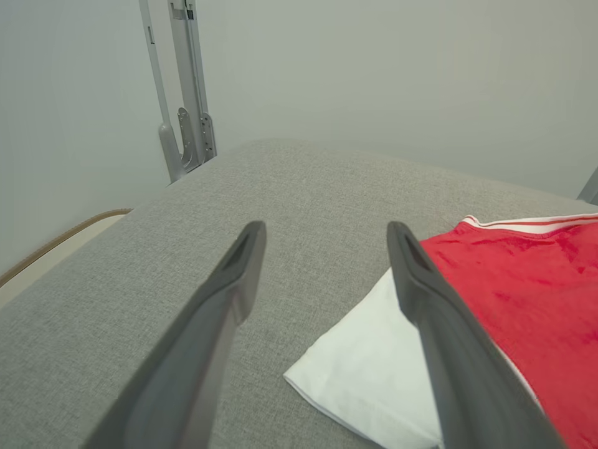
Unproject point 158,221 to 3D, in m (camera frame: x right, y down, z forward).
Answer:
(-0.141, -0.004, 0.313)

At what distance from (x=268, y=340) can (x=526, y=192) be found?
0.38 m

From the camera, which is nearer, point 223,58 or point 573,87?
point 573,87

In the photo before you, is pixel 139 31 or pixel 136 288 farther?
pixel 139 31

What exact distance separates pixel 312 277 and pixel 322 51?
23.83 inches

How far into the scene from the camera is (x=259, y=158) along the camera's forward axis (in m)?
0.42

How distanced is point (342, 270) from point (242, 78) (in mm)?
699

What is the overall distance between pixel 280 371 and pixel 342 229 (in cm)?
14.1

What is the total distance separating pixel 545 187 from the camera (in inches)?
25.09

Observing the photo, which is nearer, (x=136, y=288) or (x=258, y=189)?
(x=136, y=288)

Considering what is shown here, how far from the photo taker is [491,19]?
1.700 ft

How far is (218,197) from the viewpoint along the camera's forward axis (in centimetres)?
33.8

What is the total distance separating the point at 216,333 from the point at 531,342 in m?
0.20

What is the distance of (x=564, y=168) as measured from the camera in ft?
1.98

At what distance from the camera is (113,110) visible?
2.065 ft

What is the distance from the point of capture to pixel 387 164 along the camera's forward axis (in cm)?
41.8

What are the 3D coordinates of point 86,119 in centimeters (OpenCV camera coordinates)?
(-40.0, -19.8, 57.7)

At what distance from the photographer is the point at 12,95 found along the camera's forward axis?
0.45m

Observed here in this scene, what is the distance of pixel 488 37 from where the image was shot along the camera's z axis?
53.4 centimetres

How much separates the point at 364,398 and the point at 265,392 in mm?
58

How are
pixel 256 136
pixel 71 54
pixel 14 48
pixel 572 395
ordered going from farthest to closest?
pixel 256 136 > pixel 71 54 > pixel 14 48 > pixel 572 395

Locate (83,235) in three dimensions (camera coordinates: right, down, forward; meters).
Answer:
(-0.417, 0.021, 0.606)

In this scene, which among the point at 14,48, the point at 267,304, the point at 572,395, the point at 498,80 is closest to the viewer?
the point at 572,395
